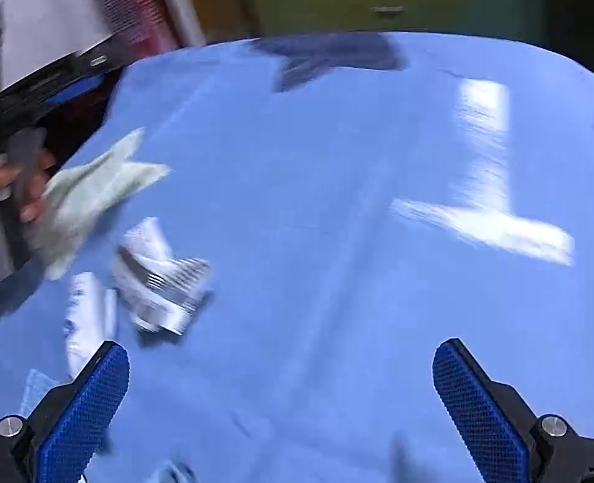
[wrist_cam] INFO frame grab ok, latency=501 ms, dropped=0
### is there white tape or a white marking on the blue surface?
Yes, there's a white upside-down T shape on the right side.

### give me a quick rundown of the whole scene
A table covered in blue cloth, with white tape markings on the right and a dark patch near the far edge. Crumpled paper or wrappers and a pale cloth-like piece sit on the left, where a hand is holding a dark device. Two blue-padded gripper fingers show at the bottom, and the image is a bit blurry.

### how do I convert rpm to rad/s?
Multiply the rpm by 2π/60, which is about 0.1047.

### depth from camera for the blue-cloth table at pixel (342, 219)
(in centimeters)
24.7cm

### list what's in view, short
Blue-covered table, white tape, crumpled wrapper, pale cloth-like piece, white tube-like item, hand with dark device, gripper fingers

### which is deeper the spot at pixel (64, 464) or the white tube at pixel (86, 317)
the white tube at pixel (86, 317)

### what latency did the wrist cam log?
501 ms

